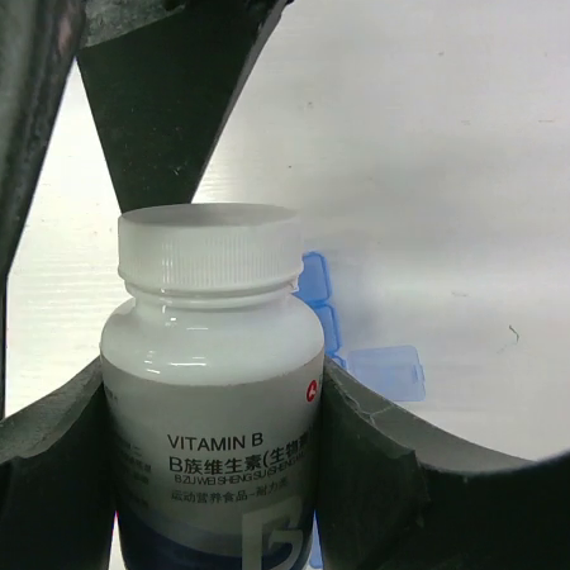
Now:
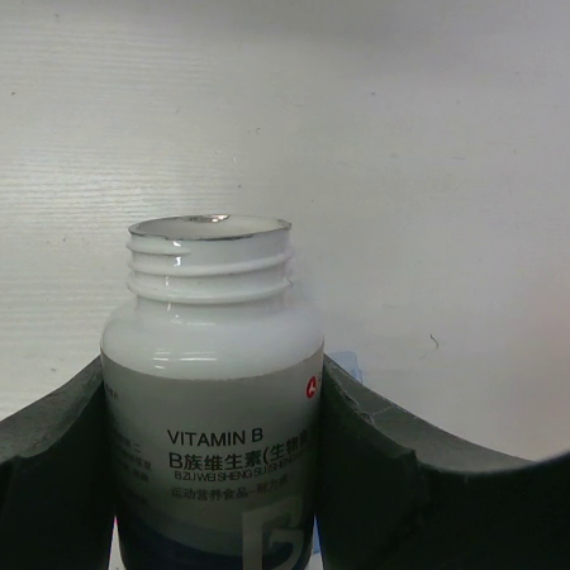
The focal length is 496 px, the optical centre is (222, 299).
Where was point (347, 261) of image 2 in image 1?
[410, 244]
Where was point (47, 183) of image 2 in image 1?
[94, 173]
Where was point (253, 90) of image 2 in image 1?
[304, 62]
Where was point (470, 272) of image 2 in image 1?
[558, 254]
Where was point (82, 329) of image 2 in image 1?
hidden
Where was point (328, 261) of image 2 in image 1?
[388, 245]
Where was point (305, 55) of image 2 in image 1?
[361, 18]
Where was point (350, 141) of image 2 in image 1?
[413, 110]
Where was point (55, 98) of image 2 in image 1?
hidden
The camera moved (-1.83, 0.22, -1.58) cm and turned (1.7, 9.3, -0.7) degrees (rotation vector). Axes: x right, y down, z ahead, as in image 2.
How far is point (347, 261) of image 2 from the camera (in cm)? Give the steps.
Match in image 1: (410, 244)
Lens distortion: small
With the camera's turn undone = (410, 244) rotated by (-1.7, -9.3, 0.7) degrees = (323, 263)
Disparity in x = 323 - 347 = -24 px
Pixels from centre = 323 - 222 = 101 px
Depth = (focal length * move right - pixels from centre * move ahead) / disparity = (496 * (-1.83) - 101 * (-1.58)) / (-24) = (-907.68 - (-159.58)) / (-24) = -748.1 / (-24) = 31.2 cm
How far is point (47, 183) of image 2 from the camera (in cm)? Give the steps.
Match in image 1: (94, 173)
Lens distortion: small
With the camera's turn undone = (94, 173) rotated by (-1.7, -9.3, 0.7) degrees = (6, 180)
Disparity in x = 6 - 47 = -41 px
Pixels from centre = 6 - 222 = -216 px
Depth = (focal length * move right - pixels from centre * move ahead) / disparity = (496 * (-1.83) - (-216) * (-1.58)) / (-41) = (-907.68 - 341.28) / (-41) = -1248.96 / (-41) = 30.5 cm
